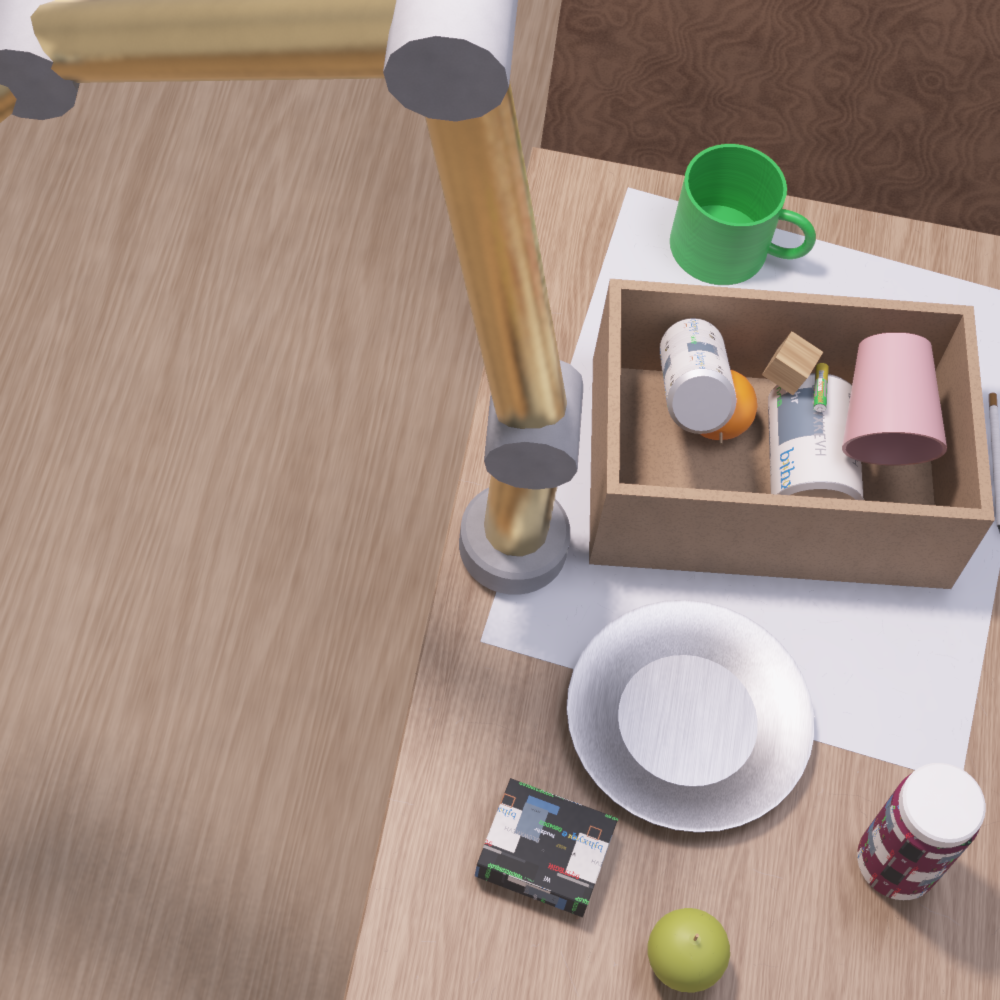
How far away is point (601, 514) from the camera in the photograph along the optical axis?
1.504 meters

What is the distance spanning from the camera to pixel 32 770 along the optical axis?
2.425 meters

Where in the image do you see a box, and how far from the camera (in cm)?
(546,847), 143.0 cm

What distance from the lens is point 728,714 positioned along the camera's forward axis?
152.0 cm

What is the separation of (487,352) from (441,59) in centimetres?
30.5

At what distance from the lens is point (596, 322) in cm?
169.5

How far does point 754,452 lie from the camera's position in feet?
5.377

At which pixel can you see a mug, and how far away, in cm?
[732, 198], 175.0 cm

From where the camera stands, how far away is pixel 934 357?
163.7cm

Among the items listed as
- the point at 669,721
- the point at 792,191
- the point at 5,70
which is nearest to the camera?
the point at 5,70

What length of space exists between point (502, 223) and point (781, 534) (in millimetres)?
460

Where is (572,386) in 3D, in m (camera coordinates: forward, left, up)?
(1.399, -0.052, 0.082)

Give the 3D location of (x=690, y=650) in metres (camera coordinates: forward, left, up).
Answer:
(1.542, -0.152, -0.120)

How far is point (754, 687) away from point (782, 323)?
0.305m

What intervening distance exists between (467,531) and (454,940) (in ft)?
1.061

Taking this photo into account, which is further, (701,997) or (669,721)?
(669,721)

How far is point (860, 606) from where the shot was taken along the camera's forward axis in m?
1.579

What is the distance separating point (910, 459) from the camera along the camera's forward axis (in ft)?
5.144

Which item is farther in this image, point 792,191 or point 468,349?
point 468,349
